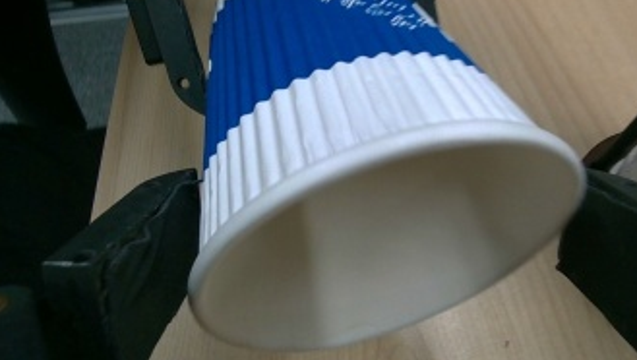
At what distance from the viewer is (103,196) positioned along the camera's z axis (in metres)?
0.208

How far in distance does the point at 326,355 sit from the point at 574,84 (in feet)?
0.648

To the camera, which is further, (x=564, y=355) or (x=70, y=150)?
(x=70, y=150)

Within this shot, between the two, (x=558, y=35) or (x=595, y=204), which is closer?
(x=595, y=204)

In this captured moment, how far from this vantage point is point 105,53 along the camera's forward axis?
1.128 m

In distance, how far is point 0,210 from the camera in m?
0.218

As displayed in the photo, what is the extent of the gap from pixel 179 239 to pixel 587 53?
0.262 meters

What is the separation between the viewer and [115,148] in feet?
0.730

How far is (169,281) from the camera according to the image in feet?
0.249

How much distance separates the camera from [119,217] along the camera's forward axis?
0.070m

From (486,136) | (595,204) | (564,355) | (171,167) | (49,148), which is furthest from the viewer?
(49,148)

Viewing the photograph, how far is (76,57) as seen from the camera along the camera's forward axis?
1126 millimetres

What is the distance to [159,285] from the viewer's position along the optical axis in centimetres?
7.3

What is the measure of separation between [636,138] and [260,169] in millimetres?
172

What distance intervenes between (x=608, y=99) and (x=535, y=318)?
0.136m

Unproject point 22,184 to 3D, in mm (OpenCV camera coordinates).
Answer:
(-159, 2, 236)

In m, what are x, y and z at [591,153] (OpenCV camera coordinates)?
(0.134, -0.013, 0.197)

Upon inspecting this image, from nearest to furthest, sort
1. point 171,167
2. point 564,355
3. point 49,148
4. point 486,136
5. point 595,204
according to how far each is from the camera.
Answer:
point 486,136, point 595,204, point 564,355, point 171,167, point 49,148

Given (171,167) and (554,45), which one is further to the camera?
(554,45)

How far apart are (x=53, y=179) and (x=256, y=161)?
0.242 m

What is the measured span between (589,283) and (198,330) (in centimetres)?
14.5

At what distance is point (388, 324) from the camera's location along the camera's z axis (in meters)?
0.098

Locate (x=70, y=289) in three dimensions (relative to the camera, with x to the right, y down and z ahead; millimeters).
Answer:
(-33, 14, 58)
